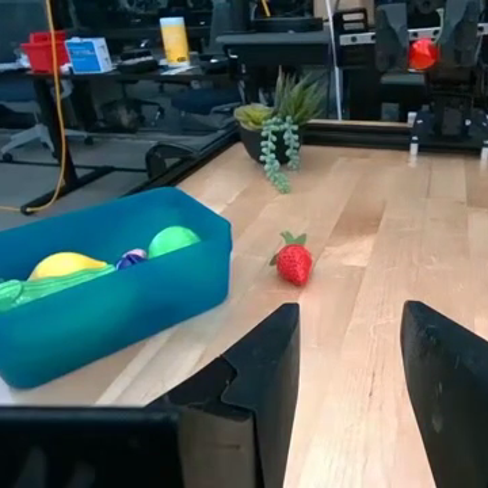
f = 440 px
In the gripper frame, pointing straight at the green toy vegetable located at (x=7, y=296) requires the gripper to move down.
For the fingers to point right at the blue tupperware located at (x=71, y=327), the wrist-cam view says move down.
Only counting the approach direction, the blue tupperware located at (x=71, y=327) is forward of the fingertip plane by 0.15 meters.
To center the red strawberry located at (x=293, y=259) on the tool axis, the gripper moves 0.02 meters left and 0.08 meters down.
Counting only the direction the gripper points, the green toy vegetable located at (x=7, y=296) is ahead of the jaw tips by 0.16 meters.
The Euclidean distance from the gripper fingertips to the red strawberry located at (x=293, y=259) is 0.27 meters.
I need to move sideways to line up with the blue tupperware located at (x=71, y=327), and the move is 0.16 meters left.
